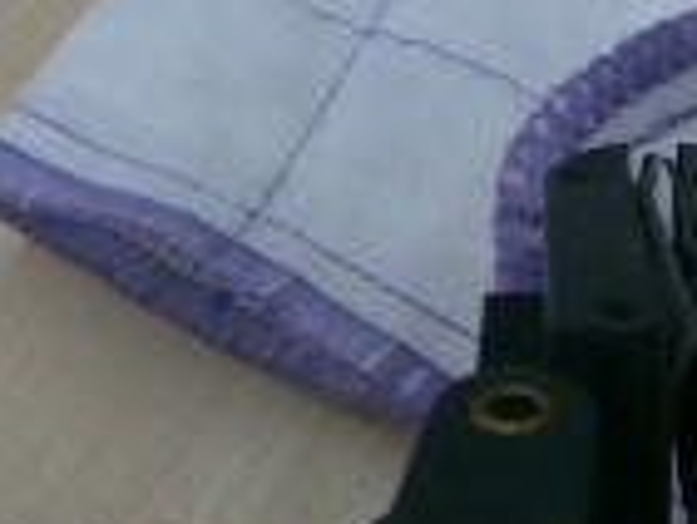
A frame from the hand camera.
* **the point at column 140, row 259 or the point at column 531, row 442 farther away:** point at column 140, row 259
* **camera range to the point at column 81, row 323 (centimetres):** 15
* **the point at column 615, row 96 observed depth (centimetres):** 13
